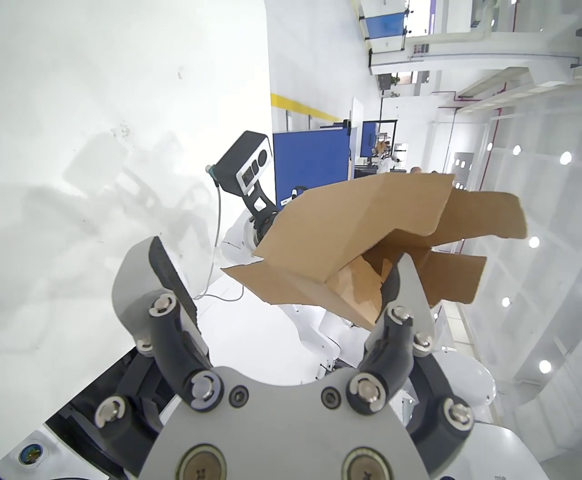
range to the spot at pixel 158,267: 95 mm
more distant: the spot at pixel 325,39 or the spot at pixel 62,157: The spot at pixel 325,39
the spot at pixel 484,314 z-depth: 5503 mm
